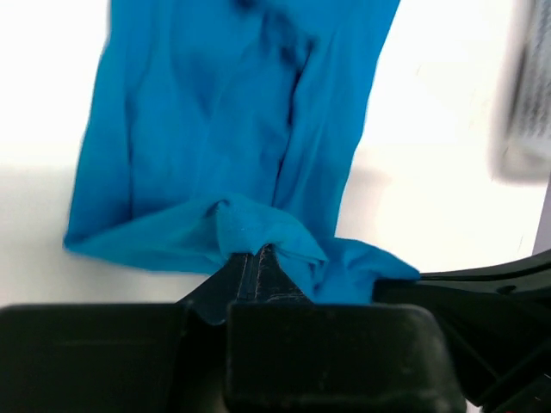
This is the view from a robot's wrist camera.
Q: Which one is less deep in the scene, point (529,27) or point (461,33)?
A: point (461,33)
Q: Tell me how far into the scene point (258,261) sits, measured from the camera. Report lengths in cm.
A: 11.3 cm
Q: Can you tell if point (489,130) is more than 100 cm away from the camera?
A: no
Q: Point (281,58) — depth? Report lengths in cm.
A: 27.4 cm
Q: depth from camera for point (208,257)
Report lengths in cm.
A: 24.6 cm
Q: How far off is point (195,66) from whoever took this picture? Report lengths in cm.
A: 23.9 cm
